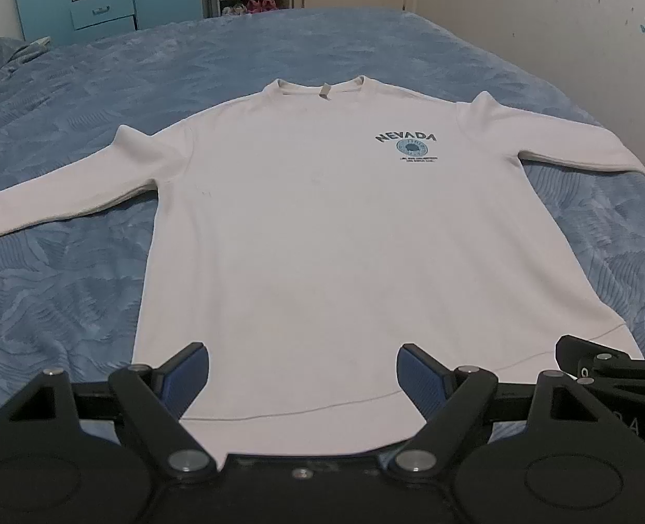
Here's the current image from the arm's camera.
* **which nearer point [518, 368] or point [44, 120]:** point [518, 368]
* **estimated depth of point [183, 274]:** 14.2in
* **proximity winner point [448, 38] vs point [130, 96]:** point [130, 96]
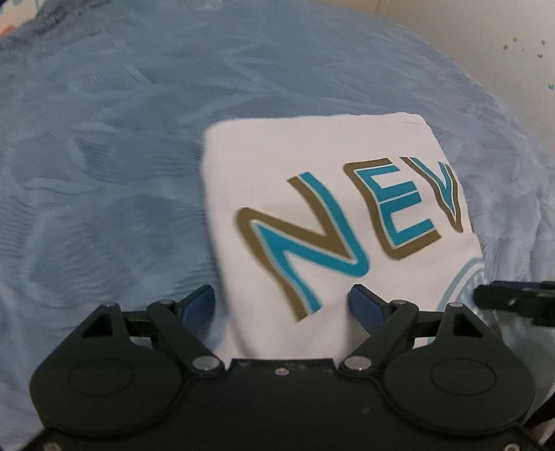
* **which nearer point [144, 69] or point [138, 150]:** point [138, 150]
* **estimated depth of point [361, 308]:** 5.0in
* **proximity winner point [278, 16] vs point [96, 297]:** point [96, 297]
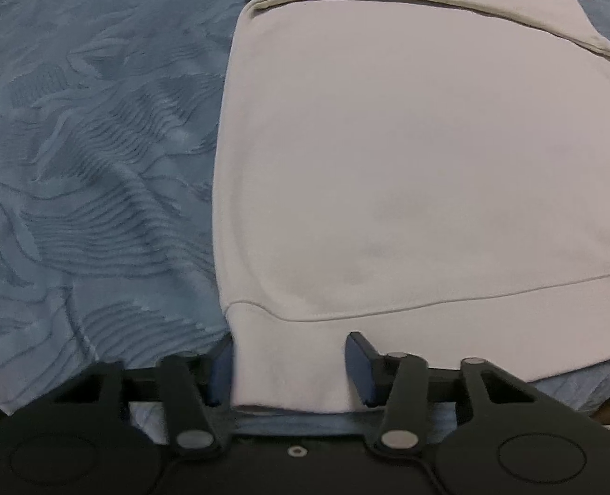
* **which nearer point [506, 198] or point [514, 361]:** point [514, 361]
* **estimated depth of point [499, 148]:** 7.1in
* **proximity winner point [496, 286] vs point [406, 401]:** point [406, 401]
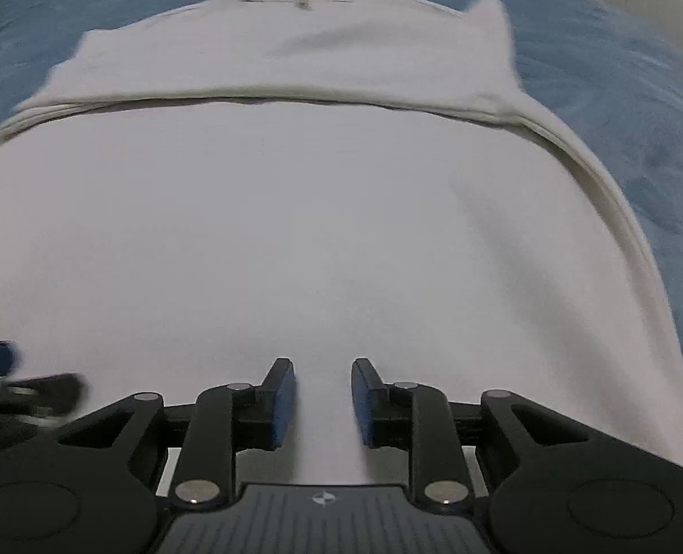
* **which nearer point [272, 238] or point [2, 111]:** point [272, 238]
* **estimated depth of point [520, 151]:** 9.3in
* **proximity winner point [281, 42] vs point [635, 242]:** point [635, 242]
